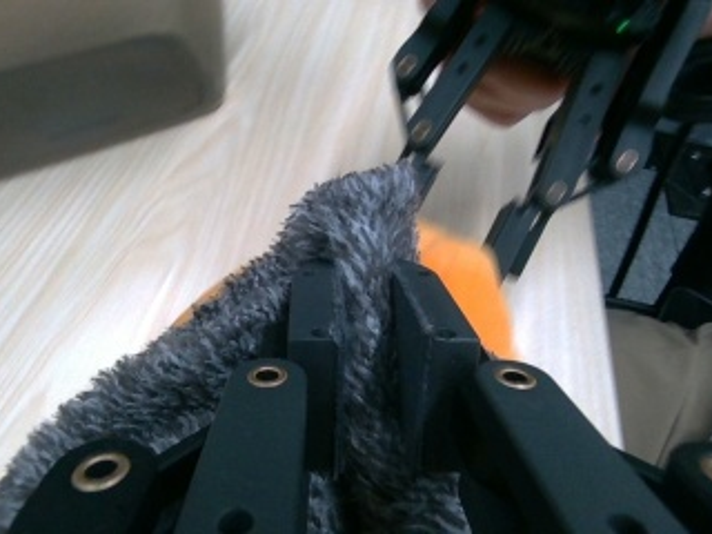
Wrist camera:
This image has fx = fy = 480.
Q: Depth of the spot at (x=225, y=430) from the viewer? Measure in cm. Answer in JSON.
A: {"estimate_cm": 6.0}
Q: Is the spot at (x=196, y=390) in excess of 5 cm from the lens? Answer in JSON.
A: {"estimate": true}
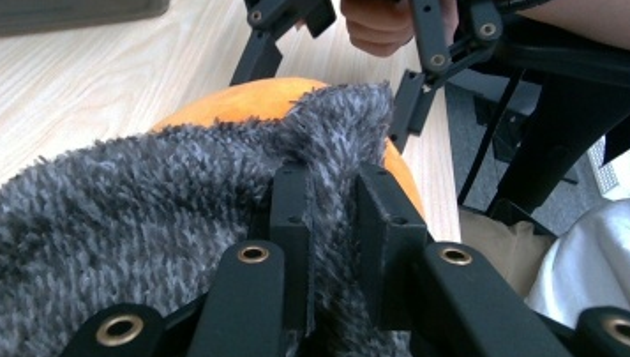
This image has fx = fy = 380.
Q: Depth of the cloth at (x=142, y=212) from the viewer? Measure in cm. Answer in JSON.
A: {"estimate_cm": 9.5}
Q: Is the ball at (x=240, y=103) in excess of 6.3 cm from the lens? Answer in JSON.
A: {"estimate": true}
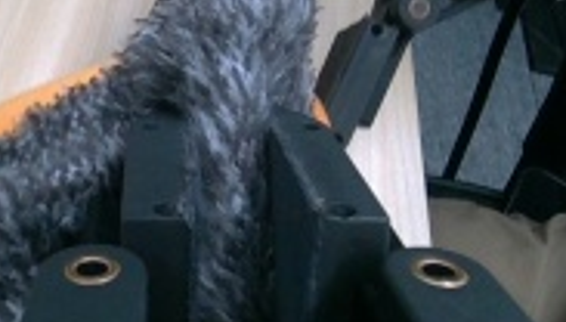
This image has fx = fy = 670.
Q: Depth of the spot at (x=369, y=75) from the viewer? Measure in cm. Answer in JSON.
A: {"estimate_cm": 15.9}
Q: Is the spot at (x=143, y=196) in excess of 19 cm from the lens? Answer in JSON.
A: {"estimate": false}
